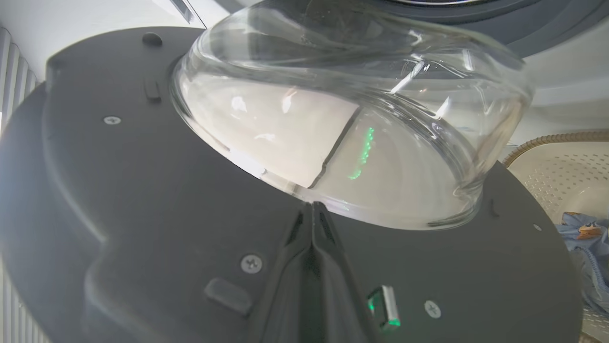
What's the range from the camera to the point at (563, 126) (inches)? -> 12.5 inches
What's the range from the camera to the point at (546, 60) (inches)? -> 9.0 inches
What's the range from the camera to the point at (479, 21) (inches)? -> 9.7 inches
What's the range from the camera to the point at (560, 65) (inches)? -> 8.9 inches
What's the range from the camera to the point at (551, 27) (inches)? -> 7.5 inches
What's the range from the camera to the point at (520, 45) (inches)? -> 8.7 inches
